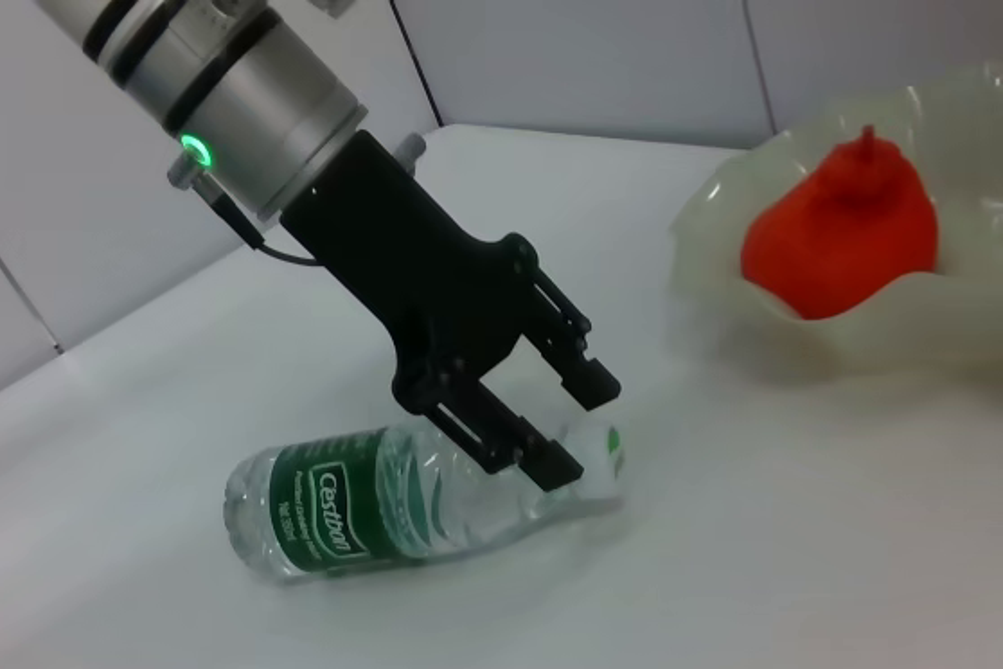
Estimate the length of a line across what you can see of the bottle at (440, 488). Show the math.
Actual size ≈ 17.8 cm
Opposite edges: (223, 518), (622, 464)
Apparent size = √((622 - 223)² + (518 - 464)²) = 403 px
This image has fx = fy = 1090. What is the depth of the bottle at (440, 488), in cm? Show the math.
Depth = focal length · actual size / apparent size = 1090 · 17.8 / 403 = 48.1 cm
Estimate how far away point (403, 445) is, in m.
0.458
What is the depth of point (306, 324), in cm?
76.3
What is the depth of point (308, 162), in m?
0.359
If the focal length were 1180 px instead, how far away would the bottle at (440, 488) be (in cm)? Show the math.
Depth = focal length · actual size / apparent size = 1180 · 17.8 / 403 = 52.1 cm
